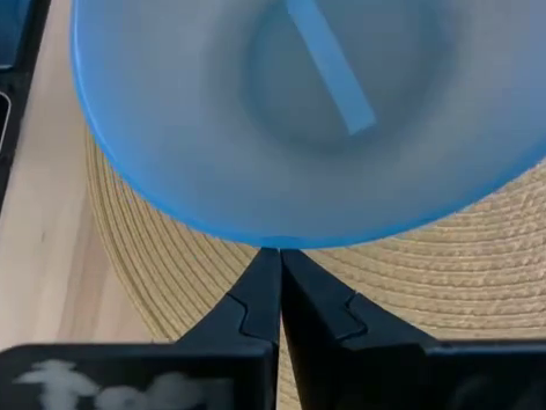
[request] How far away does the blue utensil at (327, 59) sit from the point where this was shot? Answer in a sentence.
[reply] The depth of the blue utensil at (327, 59) is 167 millimetres.
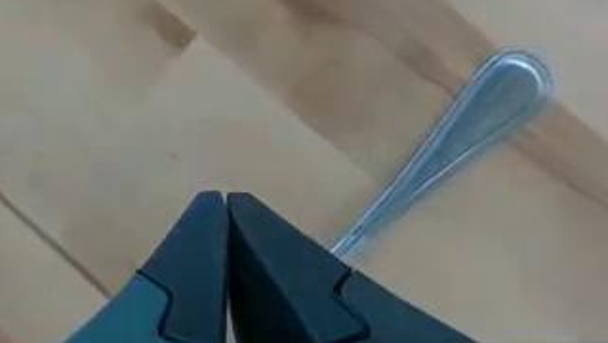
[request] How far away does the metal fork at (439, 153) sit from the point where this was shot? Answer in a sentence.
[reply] The depth of the metal fork at (439, 153) is 209 millimetres.
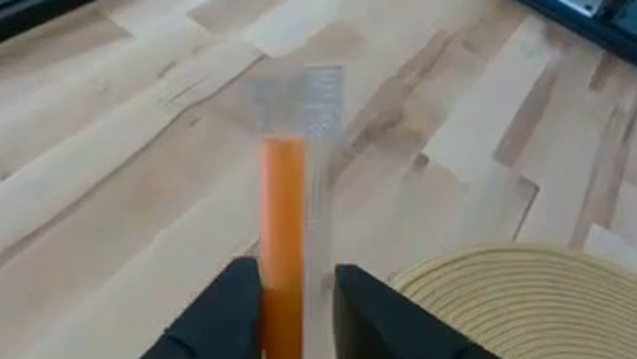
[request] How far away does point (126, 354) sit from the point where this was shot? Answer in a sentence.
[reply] The depth of point (126, 354) is 287 millimetres.
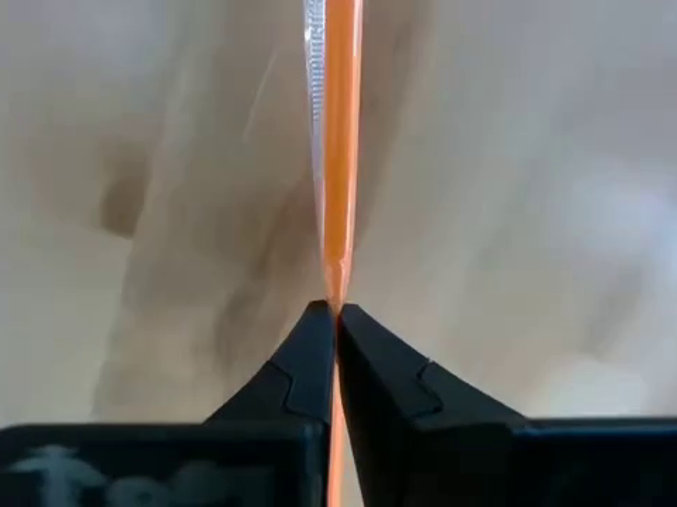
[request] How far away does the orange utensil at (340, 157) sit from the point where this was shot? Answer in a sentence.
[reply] The depth of the orange utensil at (340, 157) is 105 millimetres.
